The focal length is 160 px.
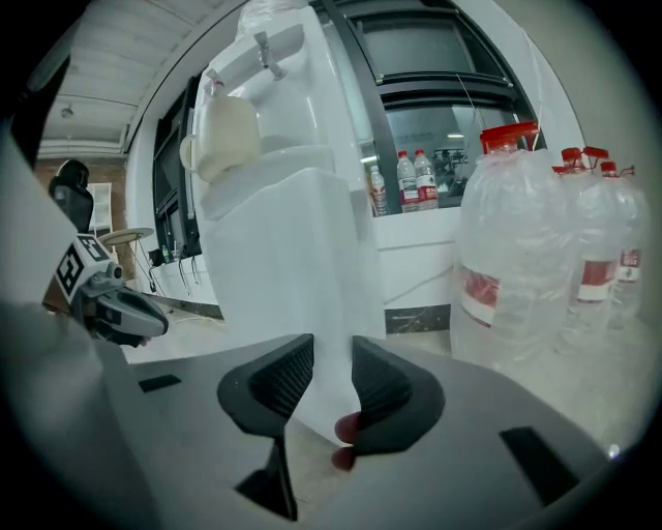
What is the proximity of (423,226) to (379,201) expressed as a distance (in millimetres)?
273

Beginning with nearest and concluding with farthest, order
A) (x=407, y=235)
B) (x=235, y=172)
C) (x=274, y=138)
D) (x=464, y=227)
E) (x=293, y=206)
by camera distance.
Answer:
(x=293, y=206), (x=235, y=172), (x=274, y=138), (x=464, y=227), (x=407, y=235)

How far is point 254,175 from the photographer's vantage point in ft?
0.504

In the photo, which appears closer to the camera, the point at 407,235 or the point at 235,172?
the point at 235,172

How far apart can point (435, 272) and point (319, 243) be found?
437 mm

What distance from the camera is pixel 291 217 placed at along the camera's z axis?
0.362 feet

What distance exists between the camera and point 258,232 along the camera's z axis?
0.125 metres

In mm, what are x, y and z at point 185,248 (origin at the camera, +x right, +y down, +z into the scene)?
(-1094, -74, 918)

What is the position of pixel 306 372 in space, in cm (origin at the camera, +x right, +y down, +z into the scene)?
(-1.7, 7.7, 9.2)

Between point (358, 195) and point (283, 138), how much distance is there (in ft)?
0.480

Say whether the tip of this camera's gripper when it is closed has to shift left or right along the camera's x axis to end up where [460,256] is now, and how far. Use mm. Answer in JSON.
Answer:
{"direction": "right", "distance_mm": 293}

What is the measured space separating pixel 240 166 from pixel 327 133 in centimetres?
10.5

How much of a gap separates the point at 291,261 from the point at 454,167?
1051mm

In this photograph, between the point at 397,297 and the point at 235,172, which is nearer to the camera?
the point at 235,172

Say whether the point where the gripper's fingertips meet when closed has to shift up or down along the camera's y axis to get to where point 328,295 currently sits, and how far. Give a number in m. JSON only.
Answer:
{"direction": "up", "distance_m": 0.027}

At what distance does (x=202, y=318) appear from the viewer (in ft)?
2.581

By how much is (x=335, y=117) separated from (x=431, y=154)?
872mm

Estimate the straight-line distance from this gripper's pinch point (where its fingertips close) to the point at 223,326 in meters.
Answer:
0.838

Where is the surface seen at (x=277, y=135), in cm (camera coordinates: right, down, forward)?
(-8.0, -18.3, 18.9)

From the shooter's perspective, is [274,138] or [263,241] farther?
[274,138]

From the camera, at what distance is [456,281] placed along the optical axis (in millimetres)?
318

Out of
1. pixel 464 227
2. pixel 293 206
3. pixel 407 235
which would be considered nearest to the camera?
pixel 293 206

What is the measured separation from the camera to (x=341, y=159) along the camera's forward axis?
0.153 meters

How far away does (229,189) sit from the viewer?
167mm

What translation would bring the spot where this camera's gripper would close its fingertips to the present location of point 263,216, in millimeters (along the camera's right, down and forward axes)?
(-50, -88, 14)

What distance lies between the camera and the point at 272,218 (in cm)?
11.7

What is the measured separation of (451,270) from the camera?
388 millimetres
